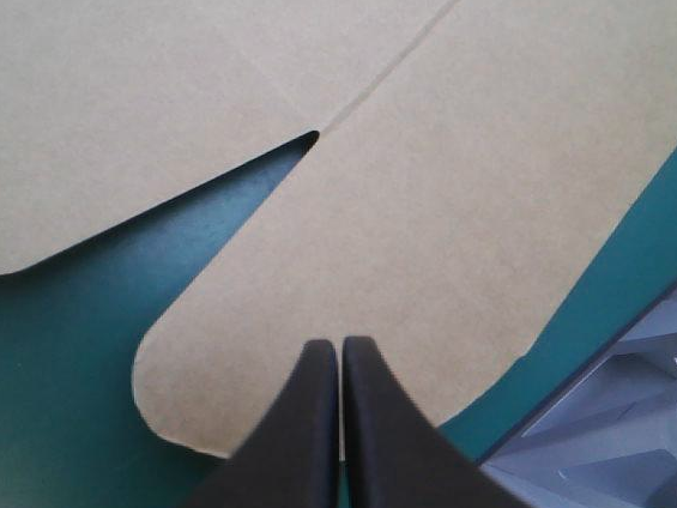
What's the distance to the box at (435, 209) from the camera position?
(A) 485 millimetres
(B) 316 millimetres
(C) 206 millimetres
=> C
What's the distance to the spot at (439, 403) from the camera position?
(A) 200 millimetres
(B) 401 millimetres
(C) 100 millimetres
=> A
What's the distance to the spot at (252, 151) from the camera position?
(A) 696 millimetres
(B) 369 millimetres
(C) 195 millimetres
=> C
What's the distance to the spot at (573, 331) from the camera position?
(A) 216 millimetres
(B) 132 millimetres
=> A
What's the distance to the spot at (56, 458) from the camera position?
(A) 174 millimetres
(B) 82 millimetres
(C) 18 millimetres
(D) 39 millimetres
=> A
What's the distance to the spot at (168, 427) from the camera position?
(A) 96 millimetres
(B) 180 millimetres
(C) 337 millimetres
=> B
